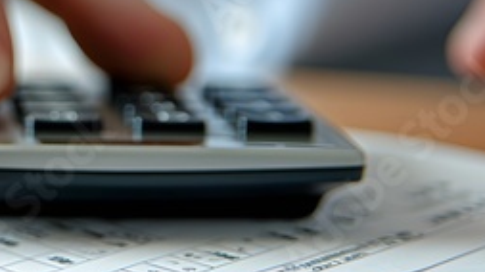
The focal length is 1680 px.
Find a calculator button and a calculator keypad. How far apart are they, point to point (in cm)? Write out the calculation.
Calculator button: pixel (62, 121), depth ≈ 35.5 cm
Calculator keypad: pixel (117, 117), depth ≈ 38.3 cm
Difference across the image ≈ 1.3 cm
Depth difference = 38.3 − 35.5 = 2.8 cm
Distance = √(difference across the image² + depth difference²) = √(1.3² + 2.8²) = 3.1 cm
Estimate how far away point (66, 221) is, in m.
0.355
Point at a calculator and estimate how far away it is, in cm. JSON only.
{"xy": [114, 154], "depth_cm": 34.3}
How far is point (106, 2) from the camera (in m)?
0.459
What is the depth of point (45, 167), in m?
0.340
